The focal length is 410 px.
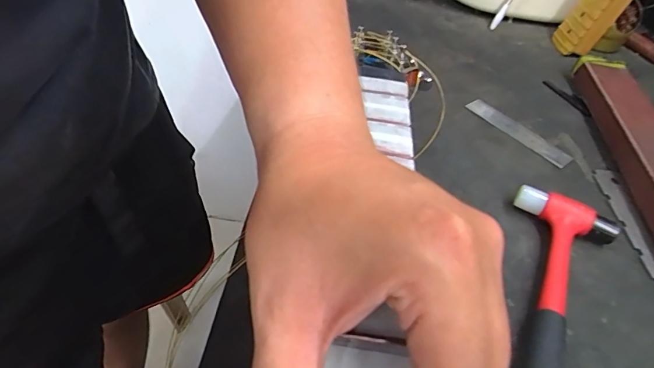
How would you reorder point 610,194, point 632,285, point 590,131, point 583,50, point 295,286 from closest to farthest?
1. point 295,286
2. point 632,285
3. point 610,194
4. point 590,131
5. point 583,50

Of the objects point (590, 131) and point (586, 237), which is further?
point (590, 131)

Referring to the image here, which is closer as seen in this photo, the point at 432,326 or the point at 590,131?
the point at 432,326

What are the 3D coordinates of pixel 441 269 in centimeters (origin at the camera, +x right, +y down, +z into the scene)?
(3.0, 2.2, 10.8)

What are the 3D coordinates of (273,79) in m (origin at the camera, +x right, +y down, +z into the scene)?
(-0.022, -0.042, 0.167)

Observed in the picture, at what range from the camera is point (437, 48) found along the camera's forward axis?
549 mm

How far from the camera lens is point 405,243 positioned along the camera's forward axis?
0.362 ft

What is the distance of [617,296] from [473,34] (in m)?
0.41

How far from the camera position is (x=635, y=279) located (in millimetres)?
322

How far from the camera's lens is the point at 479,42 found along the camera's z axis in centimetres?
57.8

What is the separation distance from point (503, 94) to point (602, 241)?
0.22 m

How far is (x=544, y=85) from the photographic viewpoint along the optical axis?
50.9 centimetres

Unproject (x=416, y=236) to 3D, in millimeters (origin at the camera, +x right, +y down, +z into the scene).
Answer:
(24, 14, 110)

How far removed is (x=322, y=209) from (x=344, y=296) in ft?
0.09

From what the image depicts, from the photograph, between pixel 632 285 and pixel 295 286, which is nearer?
pixel 295 286

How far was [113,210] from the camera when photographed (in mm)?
348

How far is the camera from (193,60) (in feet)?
2.94

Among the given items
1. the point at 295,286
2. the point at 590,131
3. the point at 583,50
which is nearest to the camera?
the point at 295,286

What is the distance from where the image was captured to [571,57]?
562mm

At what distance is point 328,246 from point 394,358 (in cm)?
5.9

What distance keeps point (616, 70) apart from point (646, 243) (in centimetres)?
25.1

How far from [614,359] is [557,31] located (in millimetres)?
485

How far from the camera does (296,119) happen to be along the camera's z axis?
0.520ft
